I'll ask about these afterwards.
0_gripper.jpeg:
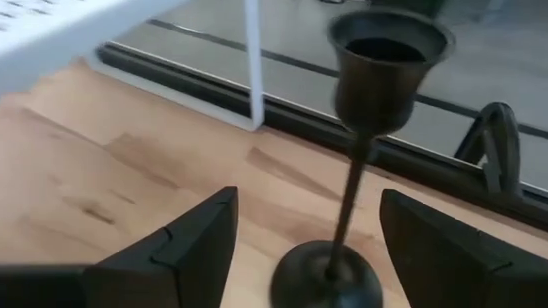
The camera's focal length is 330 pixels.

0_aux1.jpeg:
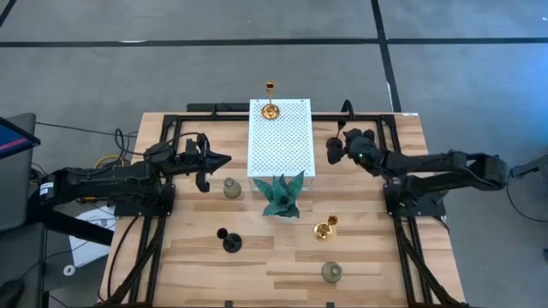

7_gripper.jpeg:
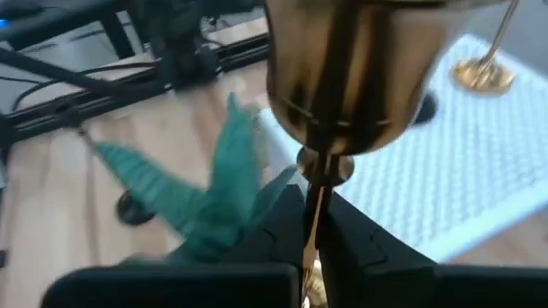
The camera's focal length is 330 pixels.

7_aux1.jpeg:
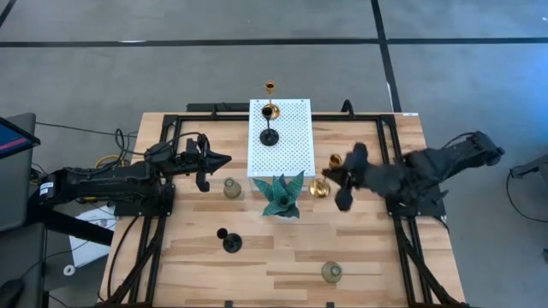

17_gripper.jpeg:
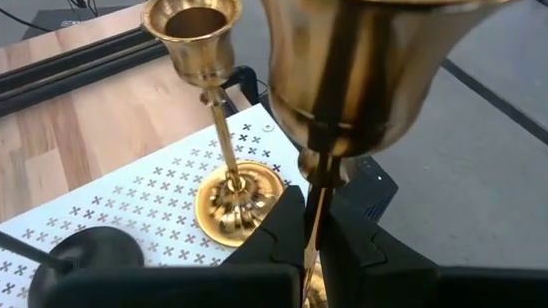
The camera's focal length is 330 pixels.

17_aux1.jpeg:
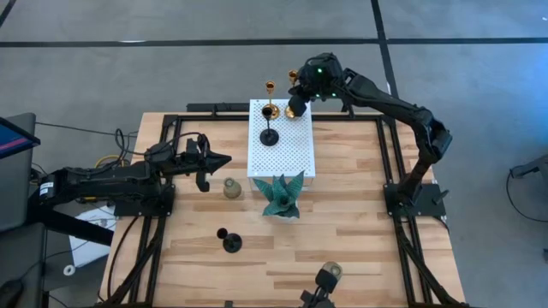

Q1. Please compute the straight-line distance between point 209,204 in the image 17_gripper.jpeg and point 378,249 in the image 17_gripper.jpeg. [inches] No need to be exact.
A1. 7

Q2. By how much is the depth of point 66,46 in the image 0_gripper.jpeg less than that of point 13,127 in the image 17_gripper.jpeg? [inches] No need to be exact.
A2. 14

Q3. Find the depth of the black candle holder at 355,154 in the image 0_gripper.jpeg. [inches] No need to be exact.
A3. 5

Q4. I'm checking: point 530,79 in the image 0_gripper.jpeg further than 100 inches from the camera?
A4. No.

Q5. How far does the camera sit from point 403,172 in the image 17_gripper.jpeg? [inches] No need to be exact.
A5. 54

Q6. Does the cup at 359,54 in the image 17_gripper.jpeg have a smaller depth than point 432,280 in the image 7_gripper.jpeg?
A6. No.

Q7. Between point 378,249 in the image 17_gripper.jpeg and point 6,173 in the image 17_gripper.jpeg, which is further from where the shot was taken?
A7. point 6,173 in the image 17_gripper.jpeg

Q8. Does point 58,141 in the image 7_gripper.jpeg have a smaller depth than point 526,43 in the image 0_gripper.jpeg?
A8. Yes.

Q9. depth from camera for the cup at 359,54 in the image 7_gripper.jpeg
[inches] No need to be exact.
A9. 2

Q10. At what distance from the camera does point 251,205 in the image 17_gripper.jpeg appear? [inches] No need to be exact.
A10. 9

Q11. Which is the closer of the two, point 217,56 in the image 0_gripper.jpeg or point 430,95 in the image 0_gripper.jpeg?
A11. point 430,95 in the image 0_gripper.jpeg

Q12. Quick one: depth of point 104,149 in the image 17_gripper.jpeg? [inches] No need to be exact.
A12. 18

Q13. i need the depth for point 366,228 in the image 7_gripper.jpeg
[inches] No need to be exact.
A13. 3

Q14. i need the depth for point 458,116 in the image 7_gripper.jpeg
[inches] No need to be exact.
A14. 14

